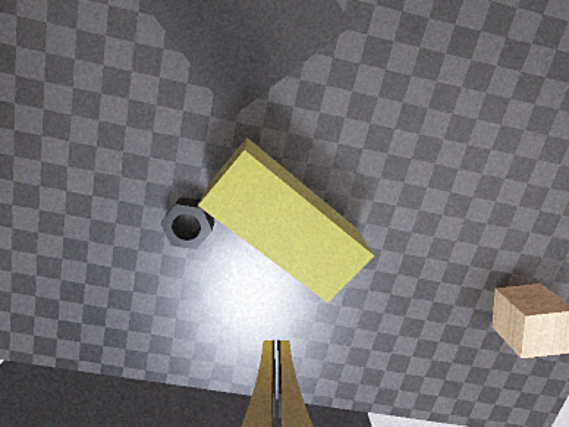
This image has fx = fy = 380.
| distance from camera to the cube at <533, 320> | 29.2cm |
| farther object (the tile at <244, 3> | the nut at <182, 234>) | The nut |
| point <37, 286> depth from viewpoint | 29.9cm |
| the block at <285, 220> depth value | 24.3cm |
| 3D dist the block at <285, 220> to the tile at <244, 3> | 14.1cm |
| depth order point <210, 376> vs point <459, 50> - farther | Point <210, 376> |
